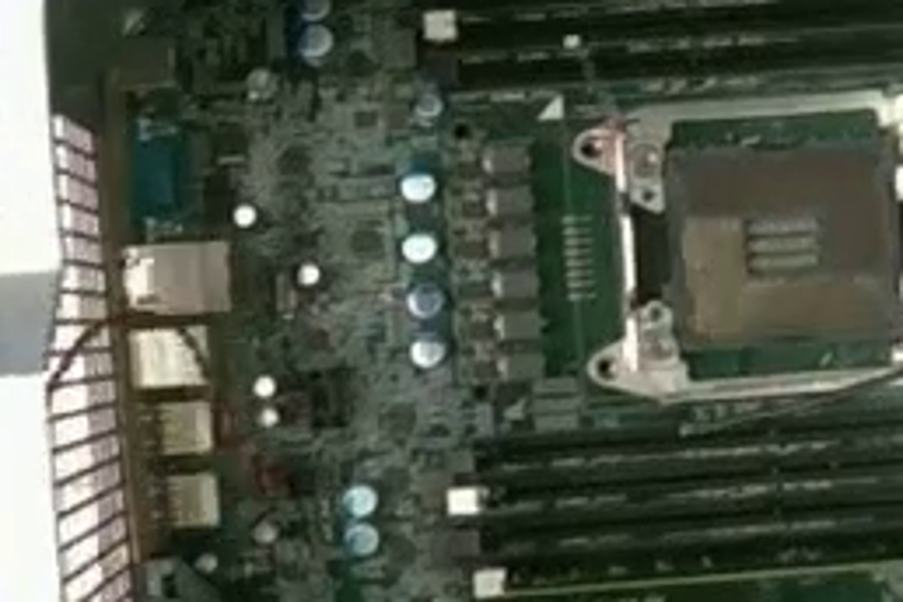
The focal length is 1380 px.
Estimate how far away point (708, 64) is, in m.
0.350
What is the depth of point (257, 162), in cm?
35.0
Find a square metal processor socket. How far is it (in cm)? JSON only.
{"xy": [785, 236], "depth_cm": 35.1}
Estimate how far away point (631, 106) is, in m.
0.351
